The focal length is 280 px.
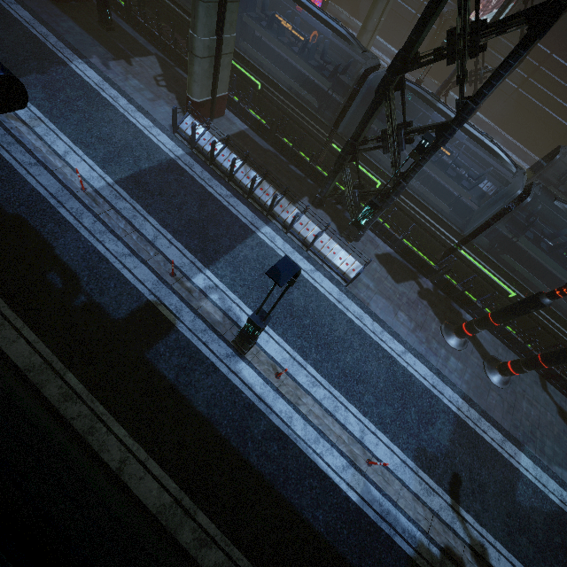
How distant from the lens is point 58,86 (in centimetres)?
1245

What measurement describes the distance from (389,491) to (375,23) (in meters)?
27.7

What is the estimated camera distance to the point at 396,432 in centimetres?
987

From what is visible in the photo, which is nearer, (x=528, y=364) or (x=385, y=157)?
(x=528, y=364)

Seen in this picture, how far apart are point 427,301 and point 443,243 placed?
3159mm

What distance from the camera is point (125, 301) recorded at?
9.05 meters

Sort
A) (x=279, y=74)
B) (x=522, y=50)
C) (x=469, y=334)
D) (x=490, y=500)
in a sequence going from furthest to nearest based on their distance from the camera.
1. (x=279, y=74)
2. (x=469, y=334)
3. (x=490, y=500)
4. (x=522, y=50)

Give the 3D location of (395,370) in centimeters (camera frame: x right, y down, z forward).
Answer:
(437, 341, 1106)

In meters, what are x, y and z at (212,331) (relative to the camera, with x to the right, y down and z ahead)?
(-2.39, 1.62, 9.52)

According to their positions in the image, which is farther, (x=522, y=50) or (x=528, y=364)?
(x=528, y=364)

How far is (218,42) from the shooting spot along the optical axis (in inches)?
462

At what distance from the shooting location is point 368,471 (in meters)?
8.94

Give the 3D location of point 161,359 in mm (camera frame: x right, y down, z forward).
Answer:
(-3693, 2296, 8594)

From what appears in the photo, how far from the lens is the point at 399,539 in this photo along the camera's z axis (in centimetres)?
833

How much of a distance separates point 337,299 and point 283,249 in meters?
3.10

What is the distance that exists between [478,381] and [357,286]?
21.4 ft

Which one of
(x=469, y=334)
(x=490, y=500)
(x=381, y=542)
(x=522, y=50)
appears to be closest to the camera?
(x=522, y=50)

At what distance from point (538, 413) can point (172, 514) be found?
14850mm

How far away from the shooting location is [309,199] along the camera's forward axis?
14.2 meters

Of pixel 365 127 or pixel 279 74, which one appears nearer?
pixel 365 127

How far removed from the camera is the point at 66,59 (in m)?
13.4

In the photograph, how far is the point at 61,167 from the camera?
1059cm

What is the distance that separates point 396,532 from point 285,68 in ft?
69.0
